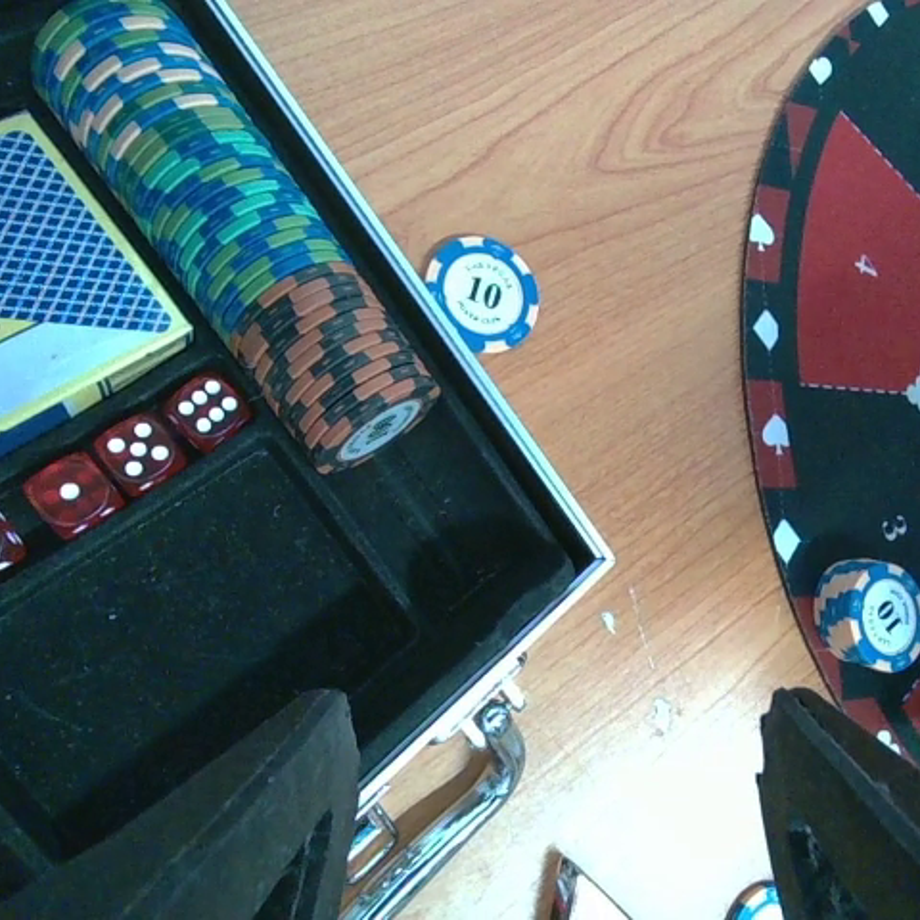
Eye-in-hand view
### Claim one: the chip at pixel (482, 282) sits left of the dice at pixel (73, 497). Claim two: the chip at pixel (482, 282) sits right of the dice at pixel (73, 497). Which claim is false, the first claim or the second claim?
the first claim

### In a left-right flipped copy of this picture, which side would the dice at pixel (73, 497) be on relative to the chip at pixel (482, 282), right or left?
right

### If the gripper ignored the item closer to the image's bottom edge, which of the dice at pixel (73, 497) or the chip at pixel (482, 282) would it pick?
the chip

